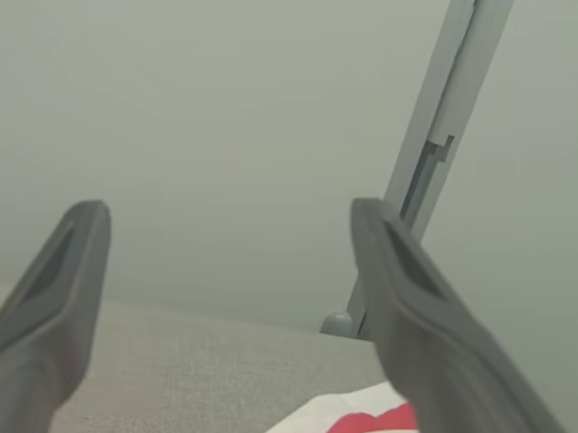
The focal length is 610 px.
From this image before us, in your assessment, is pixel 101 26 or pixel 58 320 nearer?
pixel 58 320

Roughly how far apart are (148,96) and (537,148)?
1.590 ft

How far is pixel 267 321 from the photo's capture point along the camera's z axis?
796 mm

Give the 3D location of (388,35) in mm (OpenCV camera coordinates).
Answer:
(113, -207, 686)

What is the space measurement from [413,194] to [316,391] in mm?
426

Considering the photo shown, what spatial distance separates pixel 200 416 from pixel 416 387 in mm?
296

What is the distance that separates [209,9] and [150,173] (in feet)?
0.643

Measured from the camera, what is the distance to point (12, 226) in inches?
26.60

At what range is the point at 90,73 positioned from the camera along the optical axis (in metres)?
0.631

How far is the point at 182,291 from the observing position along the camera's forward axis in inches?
29.63

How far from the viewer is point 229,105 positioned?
0.678 metres

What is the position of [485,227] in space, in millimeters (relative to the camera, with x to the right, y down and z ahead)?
(256, 13, 815)

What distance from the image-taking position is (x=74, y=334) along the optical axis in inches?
3.11

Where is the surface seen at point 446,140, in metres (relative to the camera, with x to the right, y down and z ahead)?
(0.194, -0.095, 0.760)

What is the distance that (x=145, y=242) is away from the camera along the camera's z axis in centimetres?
71.9

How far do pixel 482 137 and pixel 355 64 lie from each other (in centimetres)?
19.4

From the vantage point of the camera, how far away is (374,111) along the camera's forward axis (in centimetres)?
71.8

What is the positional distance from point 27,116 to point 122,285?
228 millimetres

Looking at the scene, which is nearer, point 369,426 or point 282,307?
point 369,426

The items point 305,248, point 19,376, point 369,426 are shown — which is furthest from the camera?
point 305,248

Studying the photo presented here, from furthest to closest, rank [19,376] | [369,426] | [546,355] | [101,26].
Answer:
[546,355], [101,26], [369,426], [19,376]

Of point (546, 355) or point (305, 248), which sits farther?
point (546, 355)

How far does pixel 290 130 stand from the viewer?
705mm
